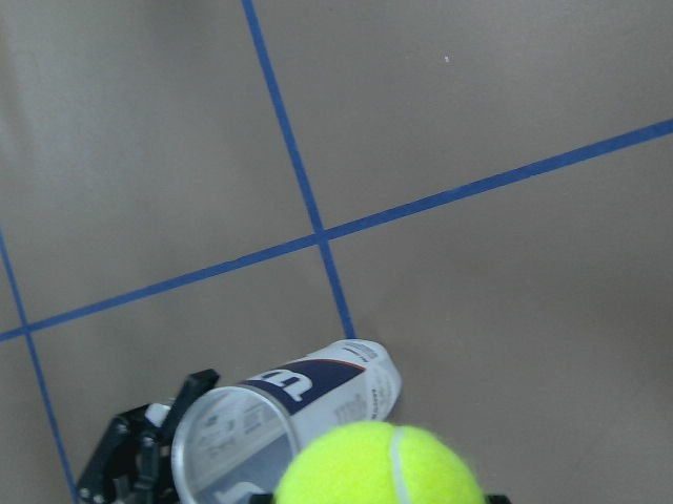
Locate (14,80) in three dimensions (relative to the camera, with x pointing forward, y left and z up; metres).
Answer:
(0.554, 0.370, 0.196)

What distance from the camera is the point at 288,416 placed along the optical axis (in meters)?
0.261

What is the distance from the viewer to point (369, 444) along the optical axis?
0.497 ft

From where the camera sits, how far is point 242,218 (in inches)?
18.52

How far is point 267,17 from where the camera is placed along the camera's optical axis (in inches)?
17.50

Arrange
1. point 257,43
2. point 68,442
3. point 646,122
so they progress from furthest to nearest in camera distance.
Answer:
point 68,442
point 257,43
point 646,122

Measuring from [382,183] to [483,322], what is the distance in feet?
0.478

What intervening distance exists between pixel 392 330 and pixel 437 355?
0.144 feet

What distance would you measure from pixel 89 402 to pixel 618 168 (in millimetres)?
582

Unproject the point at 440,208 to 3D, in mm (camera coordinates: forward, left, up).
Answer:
(407, -87, 35)

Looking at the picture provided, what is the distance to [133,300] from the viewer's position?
52.4 centimetres

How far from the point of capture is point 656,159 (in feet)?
1.158

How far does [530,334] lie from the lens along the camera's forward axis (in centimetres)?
39.1

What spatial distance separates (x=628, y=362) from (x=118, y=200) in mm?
500

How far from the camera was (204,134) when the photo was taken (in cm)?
47.7

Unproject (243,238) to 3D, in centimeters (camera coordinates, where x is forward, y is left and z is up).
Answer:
(47.2, 9.1, 1.1)

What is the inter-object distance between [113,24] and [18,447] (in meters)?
0.520

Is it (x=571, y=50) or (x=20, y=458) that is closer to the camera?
(x=571, y=50)

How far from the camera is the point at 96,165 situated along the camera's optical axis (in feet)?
1.720

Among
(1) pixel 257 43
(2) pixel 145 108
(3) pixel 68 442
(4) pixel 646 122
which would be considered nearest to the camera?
(4) pixel 646 122

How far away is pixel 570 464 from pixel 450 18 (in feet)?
1.225

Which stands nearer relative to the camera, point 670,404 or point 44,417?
point 670,404
